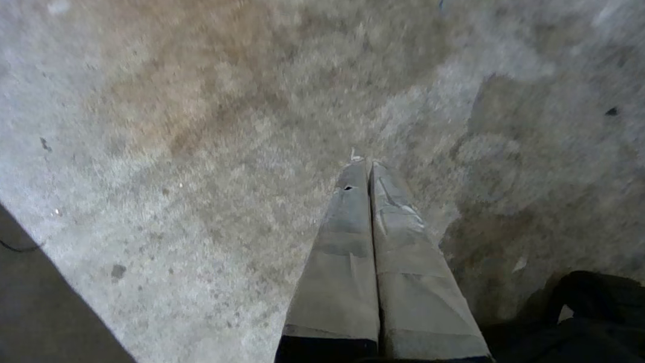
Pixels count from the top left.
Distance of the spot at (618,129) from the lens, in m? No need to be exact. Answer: approximately 0.47m
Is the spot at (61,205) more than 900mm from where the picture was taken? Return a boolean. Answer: false
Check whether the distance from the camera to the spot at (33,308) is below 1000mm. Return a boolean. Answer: true
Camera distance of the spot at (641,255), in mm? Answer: approximately 498mm
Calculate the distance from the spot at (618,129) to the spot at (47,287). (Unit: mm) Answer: approximately 787mm
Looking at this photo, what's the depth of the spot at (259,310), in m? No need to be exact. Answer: approximately 0.53m
